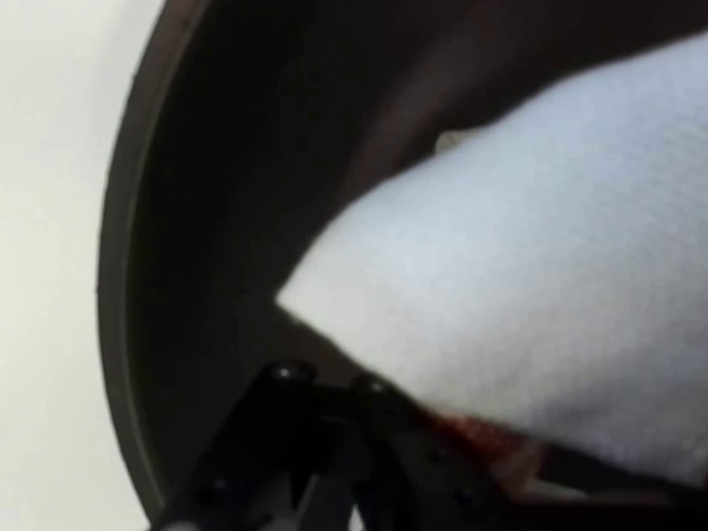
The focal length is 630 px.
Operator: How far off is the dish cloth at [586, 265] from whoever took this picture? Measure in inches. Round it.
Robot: 4 inches.
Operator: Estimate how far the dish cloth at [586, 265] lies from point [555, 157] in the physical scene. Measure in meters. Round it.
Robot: 0.02 meters.
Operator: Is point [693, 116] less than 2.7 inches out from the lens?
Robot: No.
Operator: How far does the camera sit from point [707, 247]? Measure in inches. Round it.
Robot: 4 inches.
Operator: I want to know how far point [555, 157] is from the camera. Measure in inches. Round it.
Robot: 4 inches.
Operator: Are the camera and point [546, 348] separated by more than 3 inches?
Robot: Yes.
